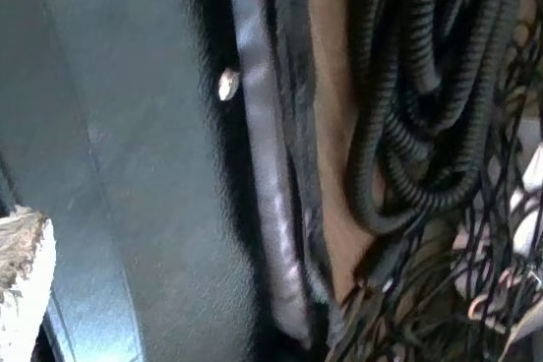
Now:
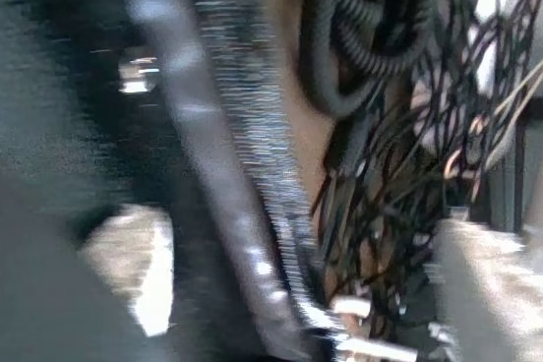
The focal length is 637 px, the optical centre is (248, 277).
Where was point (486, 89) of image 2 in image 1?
[523, 249]
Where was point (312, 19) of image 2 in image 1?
[363, 135]
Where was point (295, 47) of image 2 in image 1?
[344, 159]
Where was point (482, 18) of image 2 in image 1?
[528, 186]
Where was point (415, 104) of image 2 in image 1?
[455, 247]
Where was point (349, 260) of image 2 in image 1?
out of view
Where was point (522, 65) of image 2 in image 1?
out of view
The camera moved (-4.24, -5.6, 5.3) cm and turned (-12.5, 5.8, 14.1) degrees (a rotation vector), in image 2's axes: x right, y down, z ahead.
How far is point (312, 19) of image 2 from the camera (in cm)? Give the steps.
Match in image 1: (363, 135)
Lens distortion: small
Corrected for the turn = (363, 135) rotated by (12.5, -5.8, -14.1) degrees = (246, -35)
Disparity in x = 246 - 312 = -66 px
Pixels from centre = 246 - 248 = -2 px
Depth = (focal length * move right - pixels from centre * move ahead) / disparity = (637 * (-4.24) - (-2) * 5.3) / (-66) = (-2700.88 - (-10.6)) / (-66) = -2690.28 / (-66) = 40.8 cm
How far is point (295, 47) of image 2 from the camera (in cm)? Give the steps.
Match in image 1: (344, 159)
Lens distortion: small
Corrected for the turn = (344, 159) rotated by (12.5, -5.8, -14.1) degrees = (232, -4)
Disparity in x = 232 - 295 = -63 px
Pixels from centre = 232 - 248 = -16 px
Depth = (focal length * move right - pixels from centre * move ahead) / disparity = (637 * (-4.24) - (-16) * 5.3) / (-63) = (-2700.88 - (-84.8)) / (-63) = -2616.08 / (-63) = 41.5 cm
